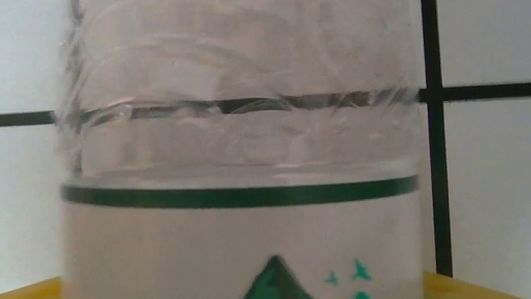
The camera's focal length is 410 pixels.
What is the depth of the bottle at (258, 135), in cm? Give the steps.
Actual span ≈ 9.8 cm
Edges: (61, 135), (416, 135)
Span in pixels = 416 - 61 = 355 px
Distance from the camera = focal length × actual span / span in pixels = 410 × 9.8 / 355 = 11.3 cm
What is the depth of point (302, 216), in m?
0.061
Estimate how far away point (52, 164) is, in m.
0.120
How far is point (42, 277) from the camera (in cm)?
11.9
